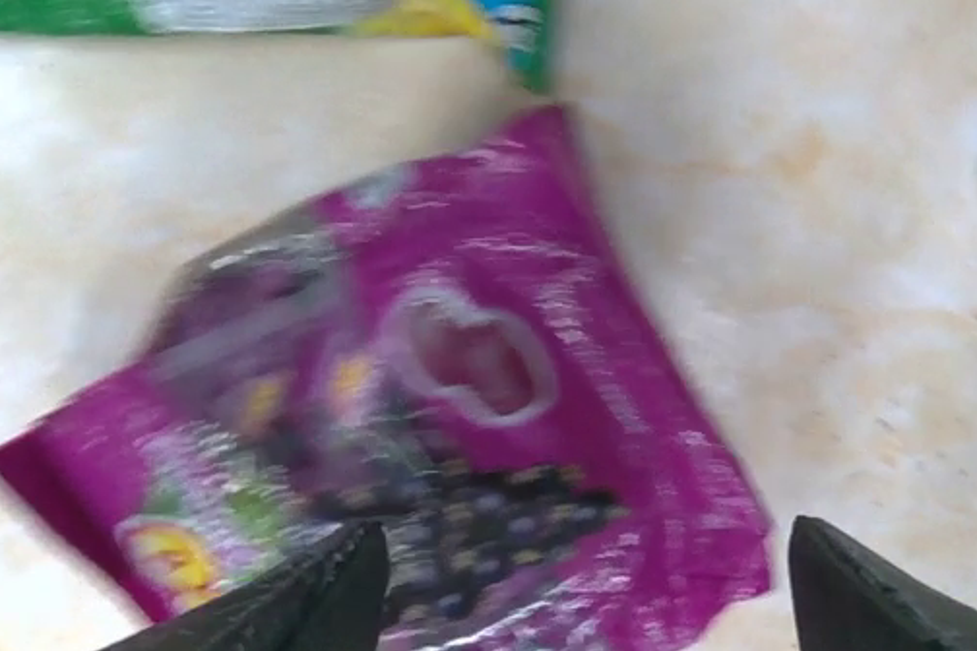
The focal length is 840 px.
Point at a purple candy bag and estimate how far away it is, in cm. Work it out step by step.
Location: (446, 429)
Edge pixels: (152, 618), (655, 330)
Size in pixels = √((655 − 152)² + (618 − 330)²) = 580 px
Physical size ≈ 13.9 cm
Distance = focal length × physical size / size in pixels = 840 × 13.9 / 580 = 20.1 cm
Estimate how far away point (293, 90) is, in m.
0.223
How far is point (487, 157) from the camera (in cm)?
18.0
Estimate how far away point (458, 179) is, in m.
0.179
